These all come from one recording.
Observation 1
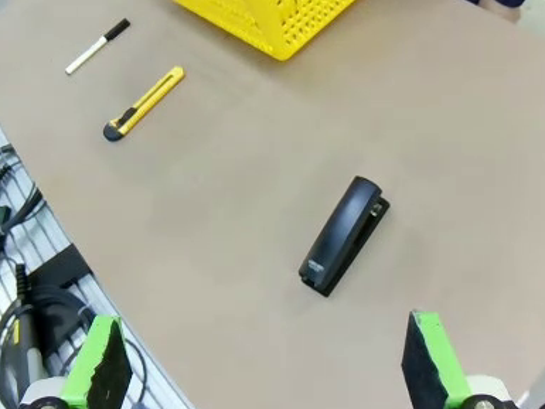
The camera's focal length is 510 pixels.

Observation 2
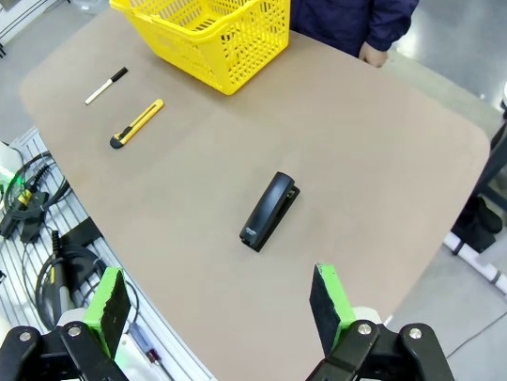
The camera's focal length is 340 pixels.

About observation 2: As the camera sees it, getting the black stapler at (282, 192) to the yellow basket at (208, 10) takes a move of 0.112 metres to the left, 0.449 metres up and 0.355 metres forward.
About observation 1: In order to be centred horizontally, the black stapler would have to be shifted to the left.
